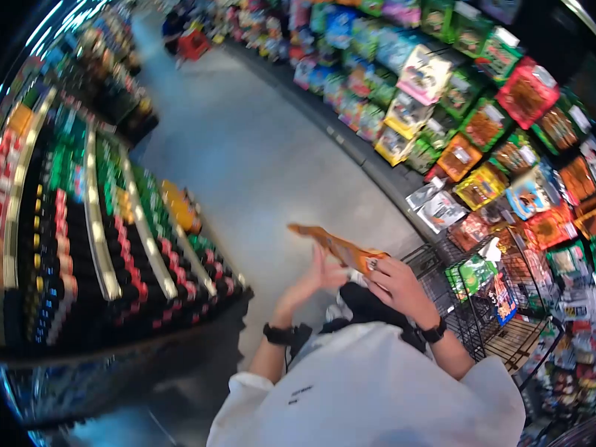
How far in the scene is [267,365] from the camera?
14.85 inches

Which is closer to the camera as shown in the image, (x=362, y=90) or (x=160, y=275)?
(x=160, y=275)

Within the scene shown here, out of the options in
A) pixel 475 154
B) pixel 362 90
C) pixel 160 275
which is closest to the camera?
pixel 160 275

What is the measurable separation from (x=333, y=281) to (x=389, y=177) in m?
1.229

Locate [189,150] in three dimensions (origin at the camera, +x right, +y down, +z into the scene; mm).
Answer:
(-913, -612, 1687)

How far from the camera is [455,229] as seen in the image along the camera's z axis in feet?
3.985

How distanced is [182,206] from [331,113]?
132.2 centimetres

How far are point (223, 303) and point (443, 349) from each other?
4.243 ft

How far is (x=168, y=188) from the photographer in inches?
57.41

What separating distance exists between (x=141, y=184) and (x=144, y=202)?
0.164 metres

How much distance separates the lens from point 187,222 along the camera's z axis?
1358mm

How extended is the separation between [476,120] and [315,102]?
51.25 inches

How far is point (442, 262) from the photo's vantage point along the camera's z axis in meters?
1.322

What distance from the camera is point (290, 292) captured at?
1.355 feet

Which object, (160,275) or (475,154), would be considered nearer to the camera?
(160,275)

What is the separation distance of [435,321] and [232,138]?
1.812m

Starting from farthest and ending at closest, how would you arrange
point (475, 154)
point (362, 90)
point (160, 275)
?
point (362, 90)
point (475, 154)
point (160, 275)

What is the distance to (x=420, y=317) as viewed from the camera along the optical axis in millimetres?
366

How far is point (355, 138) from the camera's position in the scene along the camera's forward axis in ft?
5.280

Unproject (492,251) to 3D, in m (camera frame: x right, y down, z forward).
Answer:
(0.827, 0.117, 0.708)

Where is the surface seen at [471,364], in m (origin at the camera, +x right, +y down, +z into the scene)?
(0.353, 0.292, 0.301)

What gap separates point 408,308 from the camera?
373 mm
